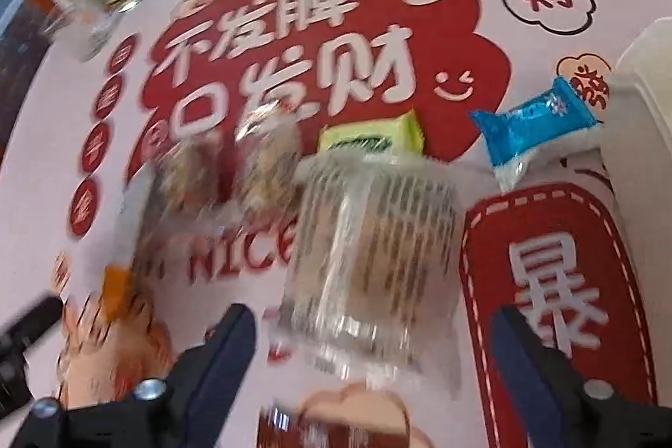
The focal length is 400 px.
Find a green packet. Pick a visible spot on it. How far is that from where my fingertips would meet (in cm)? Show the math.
Where the fingertips would meet: at (375, 313), depth ≈ 12.9 cm
Green packet: at (401, 134), depth ≈ 22.3 cm
Forward = object depth − fingertip depth = 22.3 − 12.9 = 9.4 cm
Right of the fingertips ≈ 1.6 cm
Down from the fingertips ≈ -7.6 cm
Distance = √(forward² + right² + down²) = √(9.4² + 1.6² + (-7.6)²) = 12.2 cm
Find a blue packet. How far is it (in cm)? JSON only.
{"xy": [549, 128], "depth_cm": 19.7}
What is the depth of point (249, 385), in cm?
21.0
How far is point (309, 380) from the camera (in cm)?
20.3
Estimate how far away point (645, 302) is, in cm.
16.7
